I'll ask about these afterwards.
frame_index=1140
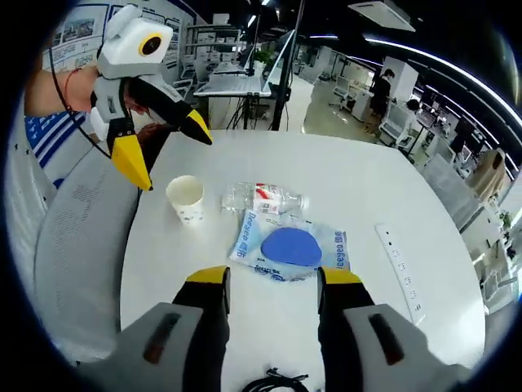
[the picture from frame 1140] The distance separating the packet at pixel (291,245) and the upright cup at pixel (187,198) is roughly 208 millimeters.
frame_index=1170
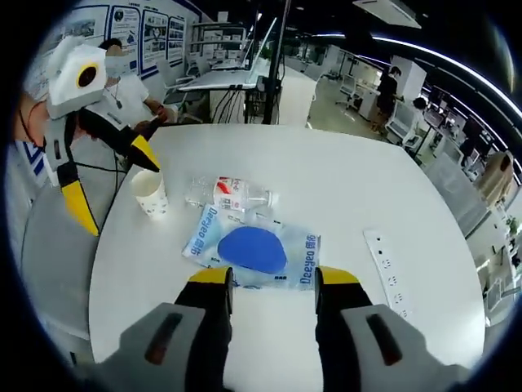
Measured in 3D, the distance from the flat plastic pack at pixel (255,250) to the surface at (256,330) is 130 millimeters.
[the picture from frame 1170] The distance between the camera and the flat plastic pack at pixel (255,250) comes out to 264 millimeters.
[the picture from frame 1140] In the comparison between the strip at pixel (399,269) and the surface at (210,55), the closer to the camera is the strip at pixel (399,269).
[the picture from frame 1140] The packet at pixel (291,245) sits 304 millimeters from the camera.
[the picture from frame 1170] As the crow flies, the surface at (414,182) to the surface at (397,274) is 463 millimeters.
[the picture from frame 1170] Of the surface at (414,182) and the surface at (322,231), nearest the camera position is the surface at (322,231).
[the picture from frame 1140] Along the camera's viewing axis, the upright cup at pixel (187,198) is 286 millimeters out.
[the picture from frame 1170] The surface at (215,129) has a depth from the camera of 530 millimeters.
